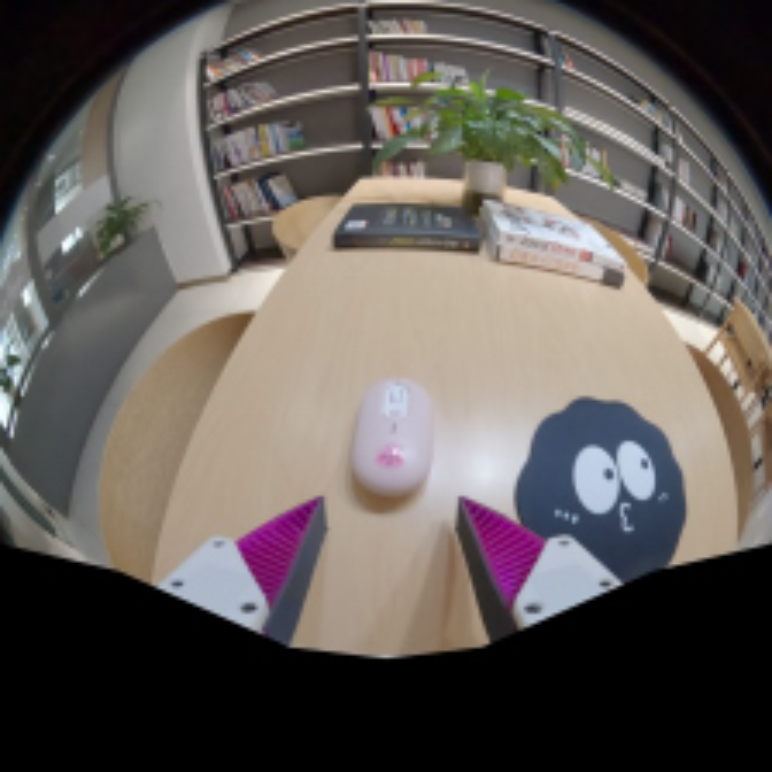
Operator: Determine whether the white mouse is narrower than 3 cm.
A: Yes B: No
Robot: B
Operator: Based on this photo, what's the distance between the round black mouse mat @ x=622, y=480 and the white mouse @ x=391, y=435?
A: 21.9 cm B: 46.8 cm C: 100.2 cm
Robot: A
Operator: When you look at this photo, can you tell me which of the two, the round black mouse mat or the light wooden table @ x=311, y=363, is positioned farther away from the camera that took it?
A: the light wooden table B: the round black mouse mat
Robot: A
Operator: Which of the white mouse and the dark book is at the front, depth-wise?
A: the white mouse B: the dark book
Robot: A
